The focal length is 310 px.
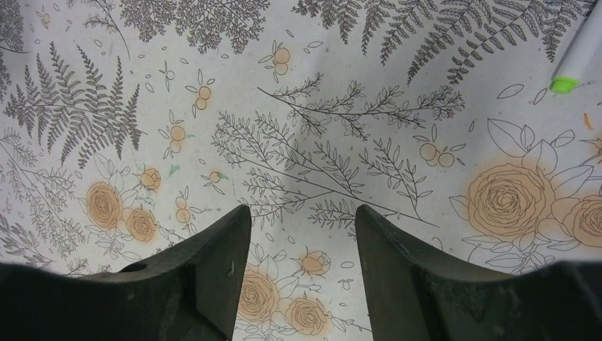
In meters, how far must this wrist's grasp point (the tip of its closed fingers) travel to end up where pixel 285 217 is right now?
0.056

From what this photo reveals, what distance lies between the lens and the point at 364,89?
0.585ft

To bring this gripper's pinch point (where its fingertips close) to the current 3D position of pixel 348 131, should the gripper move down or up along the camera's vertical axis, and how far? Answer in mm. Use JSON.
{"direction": "up", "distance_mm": 43}

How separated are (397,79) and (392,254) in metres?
0.118

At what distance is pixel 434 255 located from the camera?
0.278ft

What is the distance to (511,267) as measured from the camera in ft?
0.542

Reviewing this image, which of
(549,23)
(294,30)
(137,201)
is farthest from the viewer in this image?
(137,201)

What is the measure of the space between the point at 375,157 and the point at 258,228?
0.301 feet

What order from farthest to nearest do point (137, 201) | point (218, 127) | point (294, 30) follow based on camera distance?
point (137, 201)
point (218, 127)
point (294, 30)

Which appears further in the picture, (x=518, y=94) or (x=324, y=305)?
(x=324, y=305)

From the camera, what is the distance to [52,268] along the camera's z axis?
28.2 cm

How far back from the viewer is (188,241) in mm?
96

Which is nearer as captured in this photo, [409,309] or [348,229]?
[409,309]

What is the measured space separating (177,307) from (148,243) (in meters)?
0.203

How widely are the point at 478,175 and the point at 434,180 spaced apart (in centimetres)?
2.3

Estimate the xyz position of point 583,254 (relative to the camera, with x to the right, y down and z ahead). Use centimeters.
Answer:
(14.2, 4.1, 15.5)

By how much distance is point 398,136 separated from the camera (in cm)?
17.6

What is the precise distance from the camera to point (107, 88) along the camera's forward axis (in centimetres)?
23.7

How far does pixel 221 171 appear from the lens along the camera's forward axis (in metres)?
0.214

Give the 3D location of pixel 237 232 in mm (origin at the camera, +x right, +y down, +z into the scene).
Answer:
(-26, 23, 119)

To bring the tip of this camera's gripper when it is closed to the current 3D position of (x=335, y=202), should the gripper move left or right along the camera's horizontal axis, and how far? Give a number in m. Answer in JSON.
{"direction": "right", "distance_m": 0.020}

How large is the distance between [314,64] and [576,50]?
13.0cm

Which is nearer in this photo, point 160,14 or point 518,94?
point 518,94

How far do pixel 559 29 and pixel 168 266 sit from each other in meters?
0.196

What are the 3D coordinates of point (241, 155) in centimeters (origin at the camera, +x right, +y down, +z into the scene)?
(-4.2, -1.3, 20.8)

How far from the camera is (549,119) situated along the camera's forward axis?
152 mm

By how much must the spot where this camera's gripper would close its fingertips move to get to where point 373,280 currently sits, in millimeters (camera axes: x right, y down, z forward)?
(26, 20, -39)
